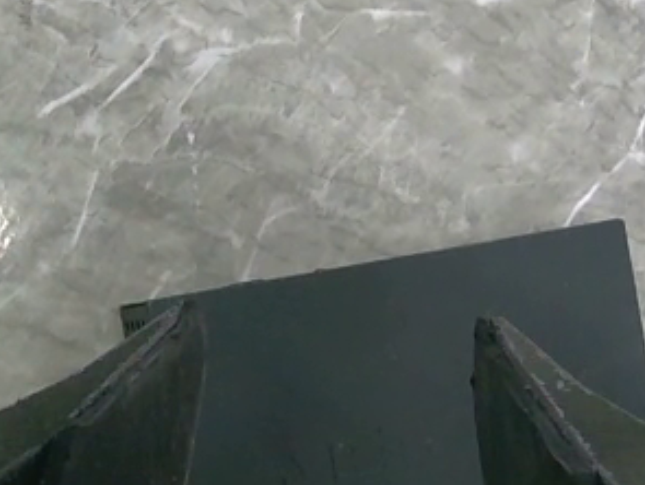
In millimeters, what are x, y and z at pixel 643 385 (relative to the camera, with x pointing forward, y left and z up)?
(270, -104, -46)

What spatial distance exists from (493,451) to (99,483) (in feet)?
0.200

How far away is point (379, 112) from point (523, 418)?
174mm

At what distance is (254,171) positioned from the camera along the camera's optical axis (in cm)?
24.5

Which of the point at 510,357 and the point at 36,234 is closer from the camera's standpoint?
the point at 510,357

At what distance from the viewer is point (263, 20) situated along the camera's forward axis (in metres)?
0.251

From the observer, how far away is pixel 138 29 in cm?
23.4

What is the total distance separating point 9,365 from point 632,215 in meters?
0.219

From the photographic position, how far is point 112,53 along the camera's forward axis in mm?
230

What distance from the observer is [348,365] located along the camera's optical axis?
0.732 ft

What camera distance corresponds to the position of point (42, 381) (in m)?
0.214

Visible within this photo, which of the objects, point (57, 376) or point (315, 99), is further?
point (315, 99)

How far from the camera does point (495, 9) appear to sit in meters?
0.292

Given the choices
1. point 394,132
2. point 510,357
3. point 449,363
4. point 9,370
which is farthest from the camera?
point 394,132

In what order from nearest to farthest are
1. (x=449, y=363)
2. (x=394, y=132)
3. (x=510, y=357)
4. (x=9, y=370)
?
(x=510, y=357) < (x=9, y=370) < (x=449, y=363) < (x=394, y=132)

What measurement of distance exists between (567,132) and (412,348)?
115 mm

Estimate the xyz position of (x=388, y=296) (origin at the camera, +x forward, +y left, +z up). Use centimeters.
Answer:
(23.0, -1.8, -1.4)

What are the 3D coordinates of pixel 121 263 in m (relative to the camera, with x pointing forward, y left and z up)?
(0.226, 0.052, -0.005)

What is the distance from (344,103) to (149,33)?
61 mm

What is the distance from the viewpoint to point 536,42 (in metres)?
0.299

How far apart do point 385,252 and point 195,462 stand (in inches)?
3.56

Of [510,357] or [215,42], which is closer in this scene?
[510,357]

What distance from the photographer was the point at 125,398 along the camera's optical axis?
0.106m
